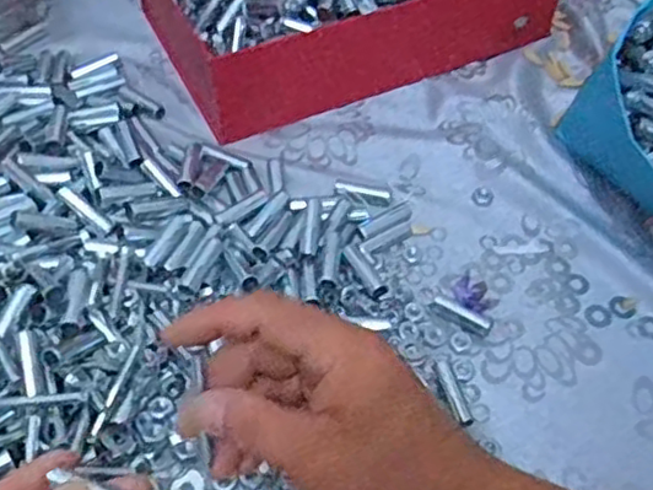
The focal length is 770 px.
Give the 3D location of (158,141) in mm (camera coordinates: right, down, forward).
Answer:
(-118, -74, 556)

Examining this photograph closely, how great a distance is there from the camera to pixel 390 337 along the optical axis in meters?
0.453

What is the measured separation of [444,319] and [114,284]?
19.7cm

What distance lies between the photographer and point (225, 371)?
0.343m

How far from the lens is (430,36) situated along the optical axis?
62.1 cm

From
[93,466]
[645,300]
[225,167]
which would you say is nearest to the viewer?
[93,466]

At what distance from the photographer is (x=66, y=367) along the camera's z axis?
0.410m

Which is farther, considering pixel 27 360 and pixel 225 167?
pixel 225 167

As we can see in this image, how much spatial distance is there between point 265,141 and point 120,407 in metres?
0.231

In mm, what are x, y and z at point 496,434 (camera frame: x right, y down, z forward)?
(96, 106, 424)

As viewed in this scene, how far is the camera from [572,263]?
0.499 meters

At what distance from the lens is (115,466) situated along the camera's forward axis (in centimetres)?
39.5

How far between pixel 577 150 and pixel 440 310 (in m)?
0.183

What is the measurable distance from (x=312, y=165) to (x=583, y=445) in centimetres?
26.3

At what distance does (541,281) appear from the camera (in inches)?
19.45

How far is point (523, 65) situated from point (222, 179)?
26.7cm

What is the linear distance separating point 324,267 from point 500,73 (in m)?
0.250

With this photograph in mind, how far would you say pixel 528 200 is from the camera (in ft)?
1.739

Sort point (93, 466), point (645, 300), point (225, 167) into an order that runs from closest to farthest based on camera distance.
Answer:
1. point (93, 466)
2. point (645, 300)
3. point (225, 167)

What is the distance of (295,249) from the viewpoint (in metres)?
0.478

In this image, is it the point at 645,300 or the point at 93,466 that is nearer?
the point at 93,466

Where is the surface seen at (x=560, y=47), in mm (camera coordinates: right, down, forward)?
(197, -166, 636)
